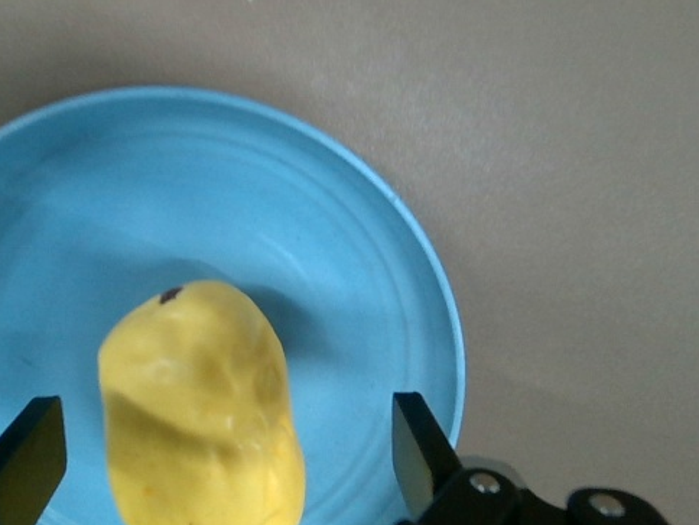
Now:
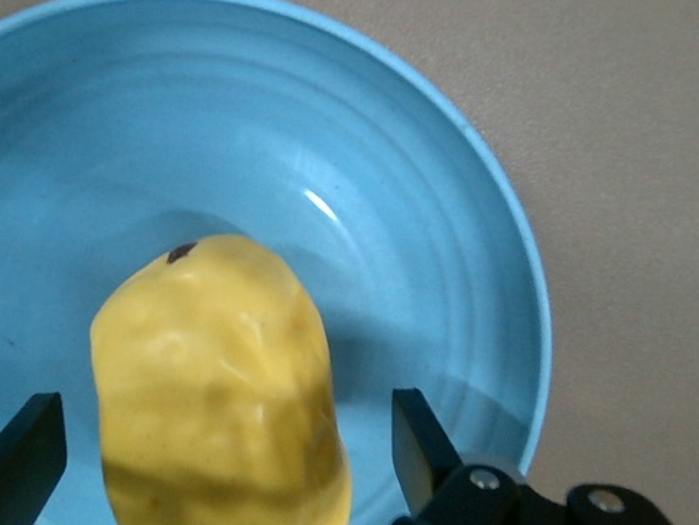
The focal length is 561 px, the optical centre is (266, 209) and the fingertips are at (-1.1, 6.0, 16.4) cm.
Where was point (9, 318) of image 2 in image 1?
[27, 342]
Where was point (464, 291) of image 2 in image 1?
[400, 324]
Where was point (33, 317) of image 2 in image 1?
[48, 341]
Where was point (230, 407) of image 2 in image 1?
[207, 417]
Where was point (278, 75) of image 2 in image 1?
[250, 151]
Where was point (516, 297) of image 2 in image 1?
[439, 330]
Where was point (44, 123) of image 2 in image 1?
[59, 186]
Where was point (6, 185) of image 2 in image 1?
[27, 235]
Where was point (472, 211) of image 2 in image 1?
[405, 262]
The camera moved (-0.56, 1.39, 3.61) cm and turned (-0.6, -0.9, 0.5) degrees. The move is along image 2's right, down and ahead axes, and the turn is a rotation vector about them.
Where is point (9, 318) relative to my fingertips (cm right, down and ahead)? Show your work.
Match in image 1: (27, 342)
Lens distortion: small
With the camera's turn undone = (27, 342) rotated by (0.6, 0.9, -0.5) degrees = (39, 337)
Disparity in x = 39 − 9 = 30 px
Pixels from centre = 39 − 266 = -227 px
Depth = (focal length × move right − pixels from centre × move ahead) ÷ disparity = (561 × (-0.56) − (-227) × 3.61) ÷ 30 = (-314.16 − (-819.47)) ÷ 30 = 505.31 ÷ 30 = 16.8 cm
Right of the camera = (x − centre x) × depth ÷ focal length = (9 − 266) × 16.8 ÷ 561 = -7.7 cm
Down from the camera = (y − centre y) × depth ÷ focal length = (318 − 209) × 16.8 ÷ 561 = 3.3 cm
Offset = (right, down, depth) − fingertips = (-7.7, 3.3, 16.8) − (-1.1, 6.0, 16.4) = (-6.6, -2.7, 0.4) cm
Between the fingers? no
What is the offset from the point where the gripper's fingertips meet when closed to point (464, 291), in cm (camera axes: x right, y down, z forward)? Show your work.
Match in image 1: (400, 324)
Lens distortion: small
With the camera's turn undone = (400, 324) rotated by (0.6, 0.9, -0.5) degrees = (410, 317)
Disparity in x = 410 − 464 = -54 px
Pixels from centre = 410 − 266 = 144 px
Depth = (focal length × move right − pixels from centre × move ahead) ÷ disparity = (561 × (-0.56) − 144 × 3.61) ÷ (-54) = (-314.16 − 519.84) ÷ (-54) = -834 ÷ (-54) = 15.4 cm
Right of the camera = (x − centre x) × depth ÷ focal length = (464 − 266) × 15.4 ÷ 561 = 5.4 cm
Down from the camera = (y − centre y) × depth ÷ focal length = (291 − 209) × 15.4 ÷ 561 = 2.3 cm
Offset = (right, down, depth) − fingertips = (5.4, 2.3, 15.4) − (-1.1, 6.0, 16.4) = (6.5, -3.7, -1.0) cm
Between the fingers? no
